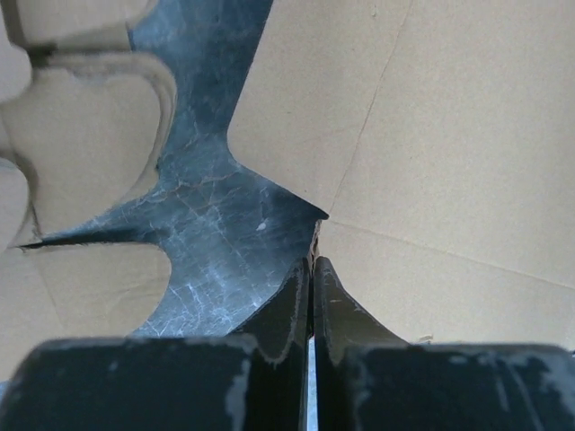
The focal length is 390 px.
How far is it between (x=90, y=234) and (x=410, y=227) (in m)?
0.158

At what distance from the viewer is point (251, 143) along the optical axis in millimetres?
171

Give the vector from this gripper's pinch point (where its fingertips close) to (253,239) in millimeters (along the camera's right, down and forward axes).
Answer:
(-26, -7, 44)

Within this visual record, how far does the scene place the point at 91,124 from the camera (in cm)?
13.1

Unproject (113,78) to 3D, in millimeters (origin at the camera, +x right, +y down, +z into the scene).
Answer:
(-54, -43, 126)

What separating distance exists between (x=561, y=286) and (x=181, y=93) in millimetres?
298

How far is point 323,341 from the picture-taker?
0.074m

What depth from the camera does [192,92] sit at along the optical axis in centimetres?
16.1

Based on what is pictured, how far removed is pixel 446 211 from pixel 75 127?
7.29 inches

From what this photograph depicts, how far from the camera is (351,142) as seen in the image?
0.185 meters

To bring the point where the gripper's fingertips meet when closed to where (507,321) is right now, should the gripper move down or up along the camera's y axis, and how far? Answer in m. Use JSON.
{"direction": "down", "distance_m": 0.060}

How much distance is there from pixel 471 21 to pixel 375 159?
0.079m

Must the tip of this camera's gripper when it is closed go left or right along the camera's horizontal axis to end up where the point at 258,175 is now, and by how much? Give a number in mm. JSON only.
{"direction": "left", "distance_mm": 23}

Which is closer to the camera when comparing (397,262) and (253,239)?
(253,239)

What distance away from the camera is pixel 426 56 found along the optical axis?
7.02 inches

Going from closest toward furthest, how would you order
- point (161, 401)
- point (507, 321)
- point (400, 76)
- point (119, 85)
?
1. point (161, 401)
2. point (119, 85)
3. point (400, 76)
4. point (507, 321)

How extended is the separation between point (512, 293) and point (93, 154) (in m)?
0.272

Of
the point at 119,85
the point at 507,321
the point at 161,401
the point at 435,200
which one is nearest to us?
the point at 161,401

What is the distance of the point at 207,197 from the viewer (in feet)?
0.585

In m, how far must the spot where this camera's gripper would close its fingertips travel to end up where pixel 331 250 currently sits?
0.055

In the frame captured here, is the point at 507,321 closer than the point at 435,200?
No

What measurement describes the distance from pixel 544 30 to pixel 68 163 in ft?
0.758

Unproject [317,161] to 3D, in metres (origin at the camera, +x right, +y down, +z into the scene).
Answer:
(0.015, -0.026, 0.184)

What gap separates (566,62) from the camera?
205 mm

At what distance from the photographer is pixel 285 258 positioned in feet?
0.663

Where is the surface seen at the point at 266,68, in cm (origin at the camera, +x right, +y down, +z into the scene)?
(-0.8, -6.1, 16.2)
